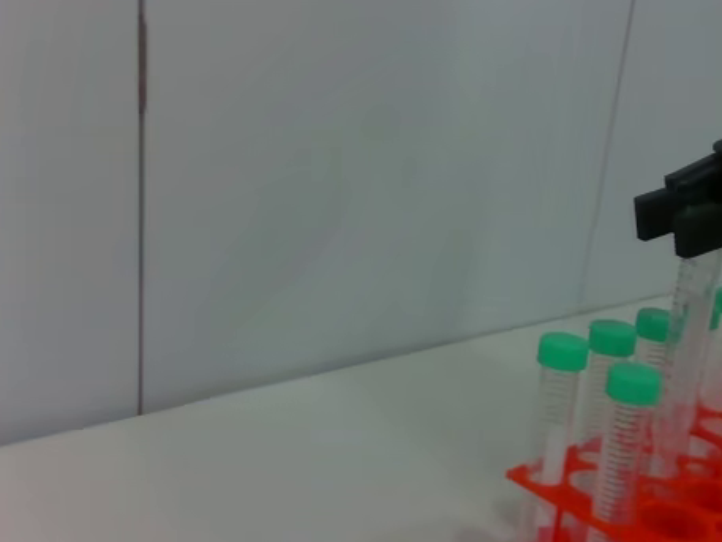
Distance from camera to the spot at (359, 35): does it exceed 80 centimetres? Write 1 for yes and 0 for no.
0
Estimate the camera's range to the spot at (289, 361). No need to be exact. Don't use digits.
sixty-four centimetres
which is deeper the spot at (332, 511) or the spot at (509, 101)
the spot at (509, 101)
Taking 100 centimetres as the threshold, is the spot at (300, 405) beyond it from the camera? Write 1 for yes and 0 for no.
0
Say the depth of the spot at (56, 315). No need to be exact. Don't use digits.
fifty-four centimetres
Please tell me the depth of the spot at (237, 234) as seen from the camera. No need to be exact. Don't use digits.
fifty-nine centimetres
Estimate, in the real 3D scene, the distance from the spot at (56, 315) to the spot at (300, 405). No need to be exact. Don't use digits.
fifteen centimetres
